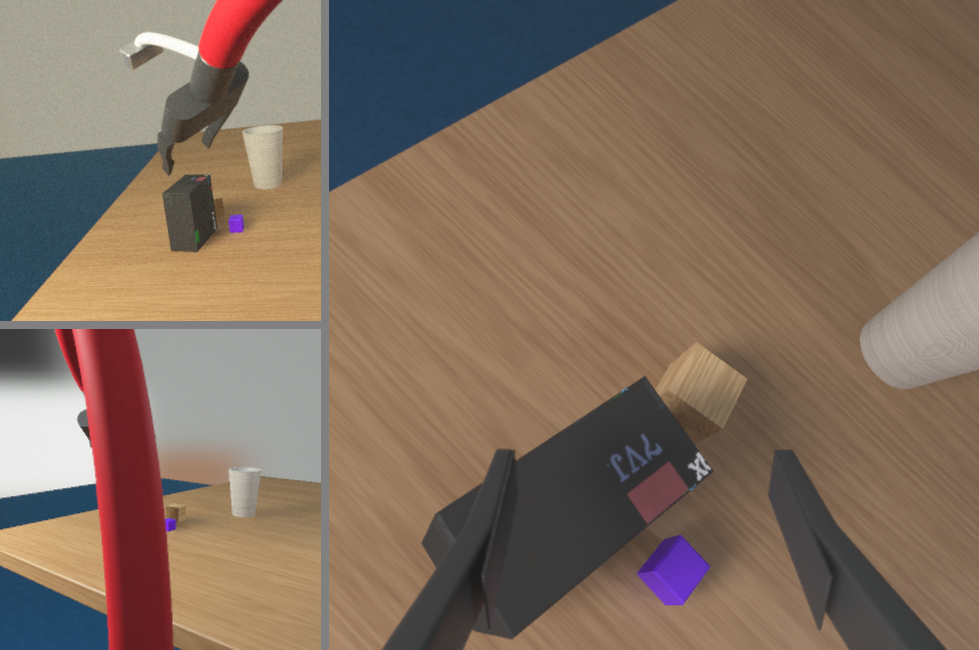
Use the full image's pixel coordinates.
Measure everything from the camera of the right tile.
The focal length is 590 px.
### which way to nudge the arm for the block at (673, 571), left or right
Should be right.

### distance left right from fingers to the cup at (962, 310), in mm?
168 mm right, more or less.

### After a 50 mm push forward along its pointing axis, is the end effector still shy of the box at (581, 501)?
No.

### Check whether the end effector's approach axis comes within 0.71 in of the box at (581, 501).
No.

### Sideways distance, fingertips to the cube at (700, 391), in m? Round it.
About 0.04 m right.

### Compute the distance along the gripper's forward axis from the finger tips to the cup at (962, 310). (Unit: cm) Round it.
Something like 15 cm.

